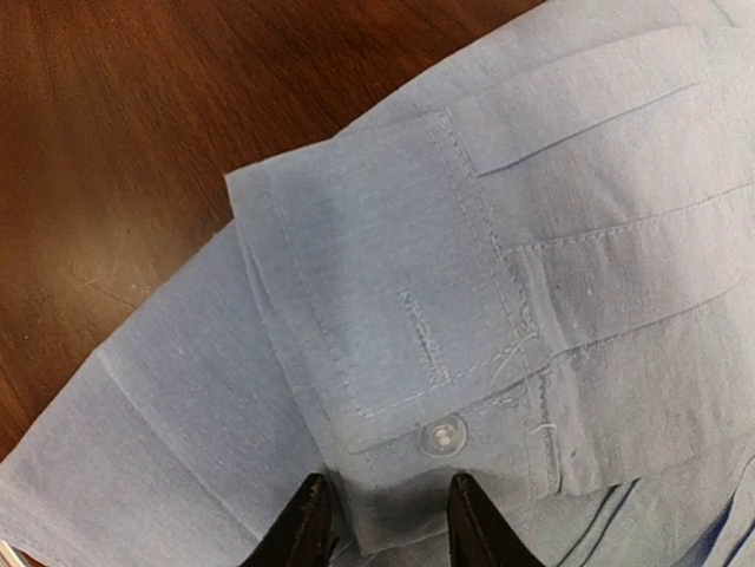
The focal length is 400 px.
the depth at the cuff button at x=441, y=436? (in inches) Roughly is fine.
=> About 4 inches.
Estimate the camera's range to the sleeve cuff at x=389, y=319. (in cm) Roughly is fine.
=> The depth is 9 centimetres.
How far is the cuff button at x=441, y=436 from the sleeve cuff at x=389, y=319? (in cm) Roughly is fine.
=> It's about 3 centimetres.
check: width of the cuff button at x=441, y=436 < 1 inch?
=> yes
